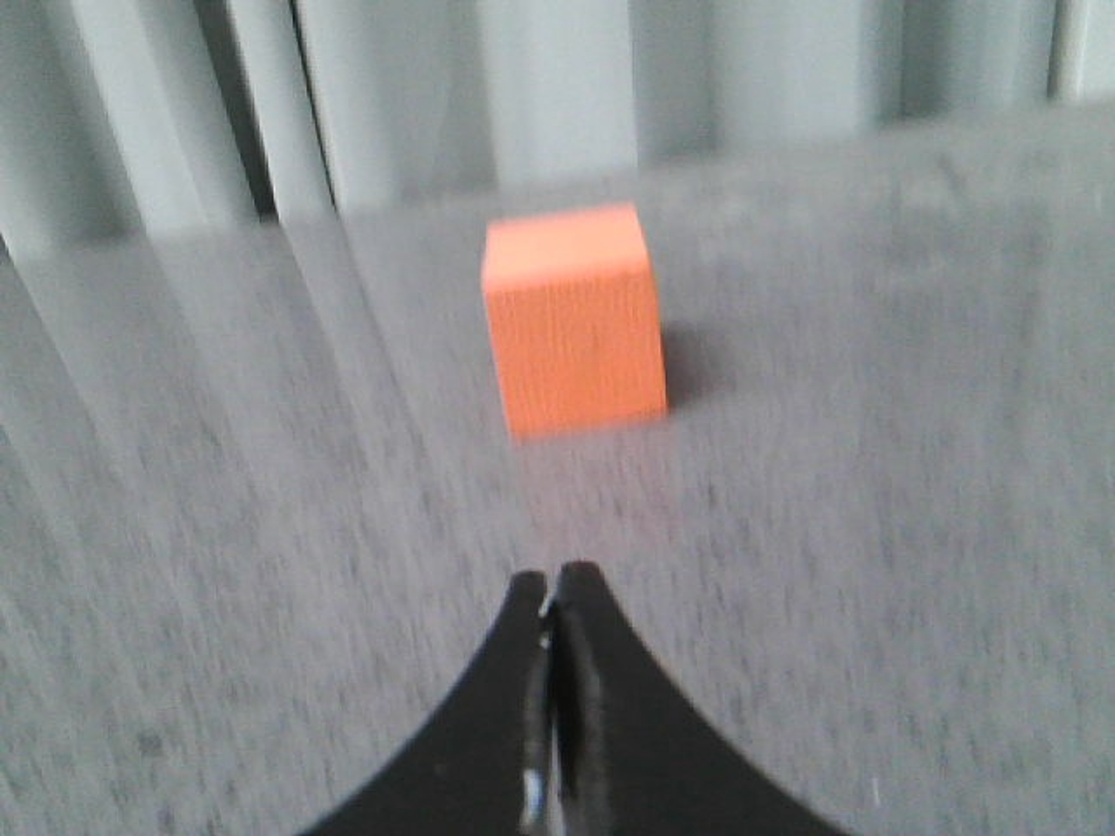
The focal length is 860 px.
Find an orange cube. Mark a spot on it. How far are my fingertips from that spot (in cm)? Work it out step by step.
Where the fingertips would meet: at (573, 633), depth: about 11.7 cm
Orange cube: at (570, 296), depth: about 29.5 cm
Ahead = object depth - fingertip depth = 29.5 - 11.7 = 17.8 cm
Right of the fingertips: about 0.3 cm
Down from the fingertips: about -6.7 cm
Straight-line distance = sqrt(ahead^2 + right^2 + down^2) = sqrt(17.8^2 + 0.3^2 + (-6.7)^2) = 19.0 cm
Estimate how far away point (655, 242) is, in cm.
49.1
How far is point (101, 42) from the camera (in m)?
0.600
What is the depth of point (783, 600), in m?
0.225
